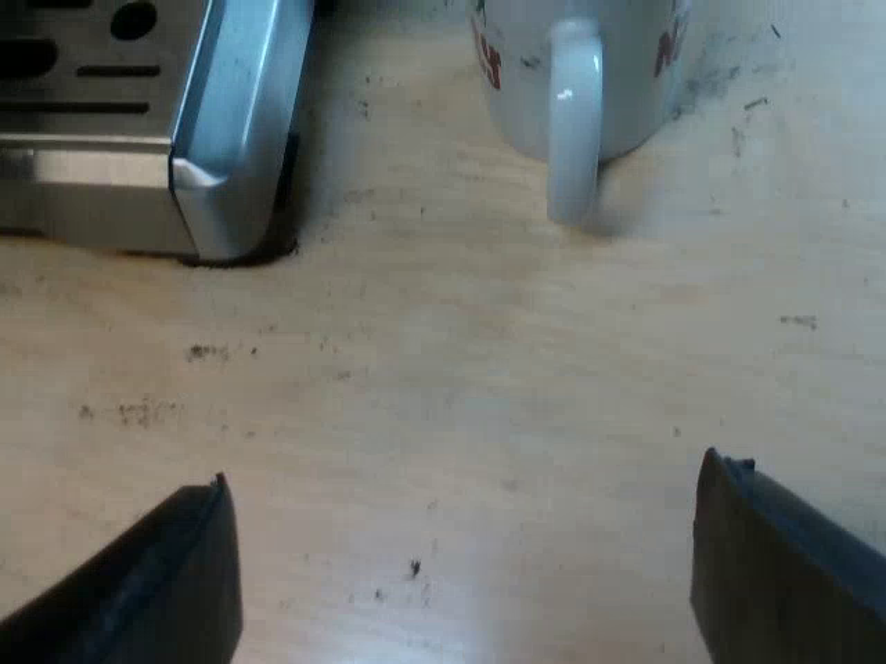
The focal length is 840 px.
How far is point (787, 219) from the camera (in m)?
0.328
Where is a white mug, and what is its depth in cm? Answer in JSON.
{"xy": [583, 75], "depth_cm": 26.7}
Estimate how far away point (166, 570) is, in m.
0.086
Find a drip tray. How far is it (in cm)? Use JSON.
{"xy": [146, 111], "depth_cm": 31.9}
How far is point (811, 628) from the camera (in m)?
0.084
